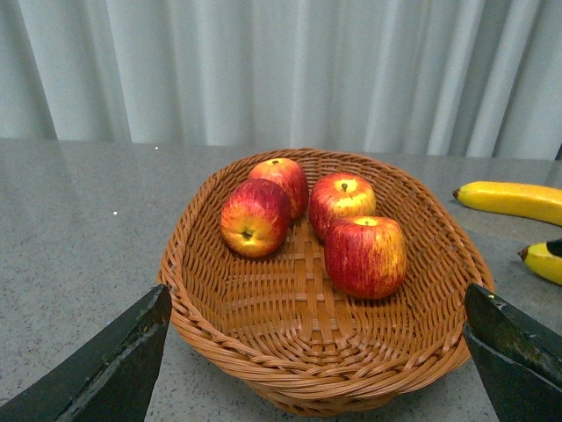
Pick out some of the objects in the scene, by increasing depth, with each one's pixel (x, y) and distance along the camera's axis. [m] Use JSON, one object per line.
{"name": "red apple", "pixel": [365, 257], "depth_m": 0.261}
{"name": "brown wicker basket", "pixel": [277, 323], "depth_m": 0.271}
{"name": "red apple", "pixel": [255, 221], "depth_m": 0.312}
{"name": "yellow banana", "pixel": [544, 259], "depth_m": 0.334}
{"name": "red apple", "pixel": [335, 195], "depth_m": 0.343}
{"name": "red apple", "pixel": [289, 174], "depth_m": 0.368}
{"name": "yellow banana", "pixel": [537, 202], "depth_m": 0.431}

